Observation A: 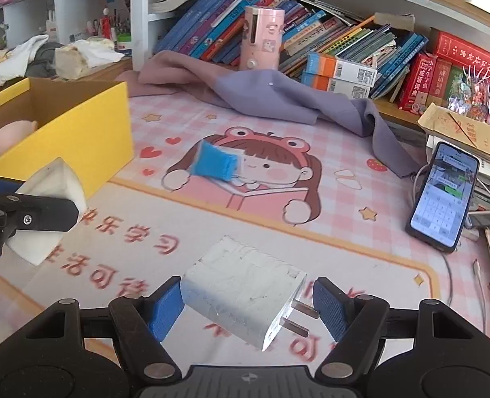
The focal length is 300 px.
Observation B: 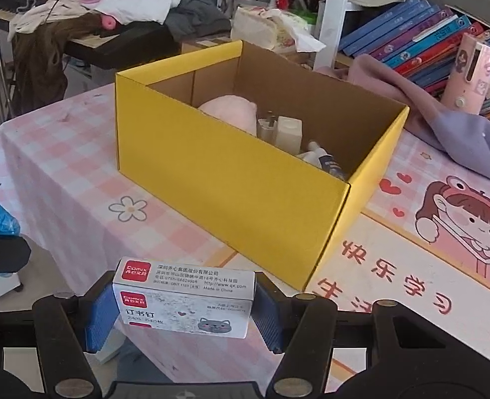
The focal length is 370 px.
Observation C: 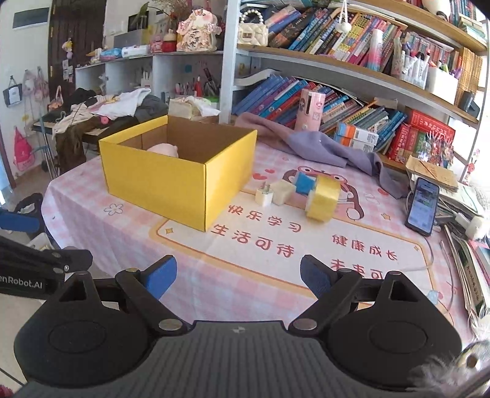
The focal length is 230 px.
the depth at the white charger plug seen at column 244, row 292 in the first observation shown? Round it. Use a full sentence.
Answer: Relative to the camera, the white charger plug seen at column 244, row 292 in the first observation shown sits at a depth of 5 inches.
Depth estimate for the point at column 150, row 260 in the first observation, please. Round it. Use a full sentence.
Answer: The point at column 150, row 260 in the first observation appears at a camera distance of 11 inches.
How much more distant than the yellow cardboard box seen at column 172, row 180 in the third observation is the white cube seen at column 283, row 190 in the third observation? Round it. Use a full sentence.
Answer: From the viewpoint, the white cube seen at column 283, row 190 in the third observation is farther than the yellow cardboard box seen at column 172, row 180 in the third observation by approximately 4 inches.
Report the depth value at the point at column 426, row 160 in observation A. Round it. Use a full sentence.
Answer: The point at column 426, row 160 in observation A lies at roughly 20 inches from the camera.
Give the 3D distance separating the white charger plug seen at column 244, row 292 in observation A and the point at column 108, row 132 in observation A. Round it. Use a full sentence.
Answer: The straight-line distance between the white charger plug seen at column 244, row 292 in observation A and the point at column 108, row 132 in observation A is 12 inches.
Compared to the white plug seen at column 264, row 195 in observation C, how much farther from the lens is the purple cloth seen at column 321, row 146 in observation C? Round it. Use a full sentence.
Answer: The front-to-back separation from the white plug seen at column 264, row 195 in observation C back to the purple cloth seen at column 321, row 146 in observation C is 8 inches.
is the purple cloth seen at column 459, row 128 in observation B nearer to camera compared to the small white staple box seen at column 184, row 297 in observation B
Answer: no
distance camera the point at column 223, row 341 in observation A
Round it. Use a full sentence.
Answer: The range from the camera to the point at column 223, row 341 in observation A is 9 inches.
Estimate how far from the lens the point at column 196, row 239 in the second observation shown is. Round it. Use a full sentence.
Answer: From where the picture was taken, the point at column 196, row 239 in the second observation shown is about 13 inches away.
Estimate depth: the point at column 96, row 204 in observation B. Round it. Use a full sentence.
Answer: The estimated depth of the point at column 96, row 204 in observation B from the camera is 14 inches.
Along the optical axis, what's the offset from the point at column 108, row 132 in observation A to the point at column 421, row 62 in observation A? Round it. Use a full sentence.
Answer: Subtracting the depth of the point at column 108, row 132 in observation A from that of the point at column 421, row 62 in observation A gives 7 inches.
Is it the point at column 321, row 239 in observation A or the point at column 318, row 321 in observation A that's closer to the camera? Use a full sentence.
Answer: Looking at the point at column 321, row 239 in observation A and the point at column 318, row 321 in observation A, what sits nearer the lens is the point at column 318, row 321 in observation A.
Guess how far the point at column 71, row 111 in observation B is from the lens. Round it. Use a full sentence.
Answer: From the look of it, the point at column 71, row 111 in observation B is 19 inches from the camera.
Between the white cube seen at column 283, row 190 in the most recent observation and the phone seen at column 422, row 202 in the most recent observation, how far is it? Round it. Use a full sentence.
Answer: The 3D distance between the phone seen at column 422, row 202 in the most recent observation and the white cube seen at column 283, row 190 in the most recent observation comes to 14 inches.
